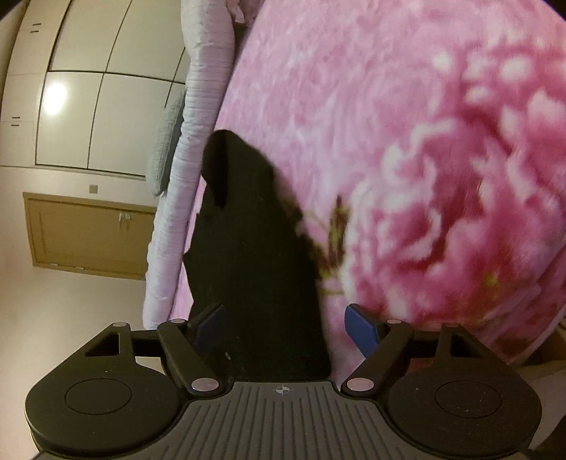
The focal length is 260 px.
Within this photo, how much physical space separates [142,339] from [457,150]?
152mm

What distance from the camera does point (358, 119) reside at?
163mm

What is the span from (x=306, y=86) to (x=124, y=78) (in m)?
2.189

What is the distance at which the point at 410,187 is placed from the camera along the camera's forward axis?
0.123 metres

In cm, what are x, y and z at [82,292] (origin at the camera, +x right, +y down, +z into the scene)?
(-201.8, 47.8, 208.2)

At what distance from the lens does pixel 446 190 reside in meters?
0.104

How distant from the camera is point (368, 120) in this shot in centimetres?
15.4

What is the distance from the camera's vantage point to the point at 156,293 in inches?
42.60

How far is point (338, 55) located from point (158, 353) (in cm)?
25.8

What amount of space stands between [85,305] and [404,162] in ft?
9.114

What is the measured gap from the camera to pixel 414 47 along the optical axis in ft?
0.371

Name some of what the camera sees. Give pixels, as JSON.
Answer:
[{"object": "garment", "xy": [254, 254]}]

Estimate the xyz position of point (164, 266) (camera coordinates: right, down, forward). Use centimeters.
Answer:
(-47.6, 8.4, 99.5)

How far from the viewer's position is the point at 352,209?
16.2 centimetres

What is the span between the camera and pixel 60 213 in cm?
188.1

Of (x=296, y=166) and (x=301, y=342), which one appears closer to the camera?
(x=301, y=342)

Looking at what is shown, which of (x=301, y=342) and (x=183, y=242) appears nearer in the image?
(x=301, y=342)

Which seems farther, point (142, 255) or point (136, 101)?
point (142, 255)
